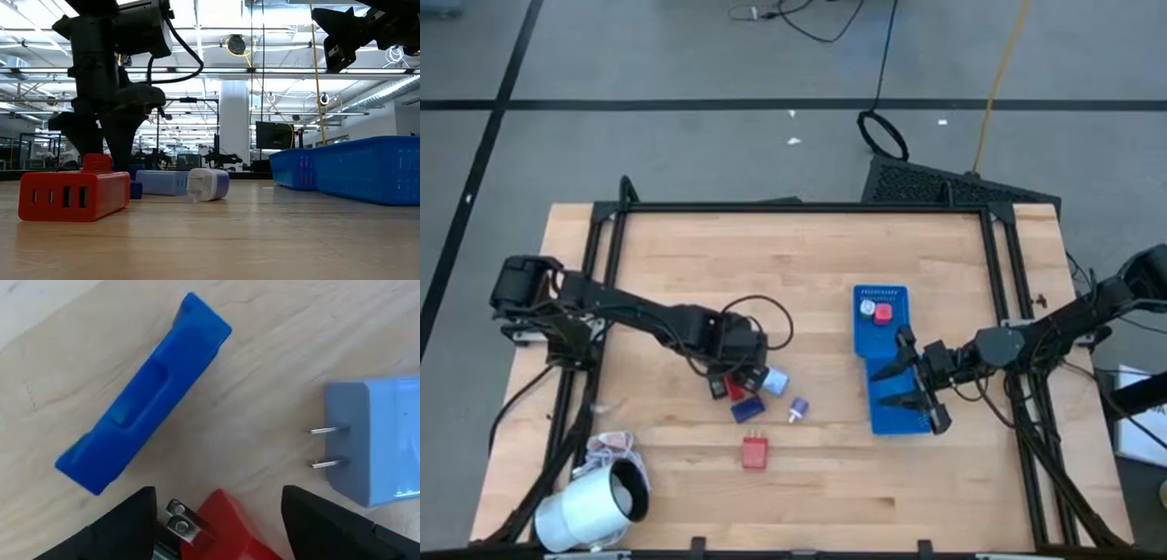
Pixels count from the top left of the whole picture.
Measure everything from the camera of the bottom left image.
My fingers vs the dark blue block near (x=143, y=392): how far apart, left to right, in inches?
left: 0.9 in
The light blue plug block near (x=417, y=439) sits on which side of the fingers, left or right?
right
